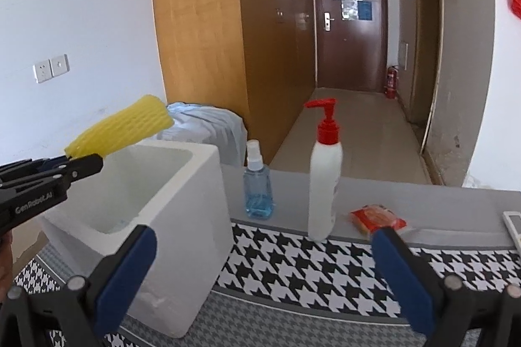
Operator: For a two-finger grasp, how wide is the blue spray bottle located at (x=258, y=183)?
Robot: 4.0 cm
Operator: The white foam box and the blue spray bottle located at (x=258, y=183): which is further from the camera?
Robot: the blue spray bottle
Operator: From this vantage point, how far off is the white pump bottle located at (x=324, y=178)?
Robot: 30.2 cm
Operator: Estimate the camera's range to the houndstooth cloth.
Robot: 30.6 cm
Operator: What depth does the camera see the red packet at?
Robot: 34.5 cm
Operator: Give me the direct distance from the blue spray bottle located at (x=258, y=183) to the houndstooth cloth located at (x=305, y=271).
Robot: 14.5 cm
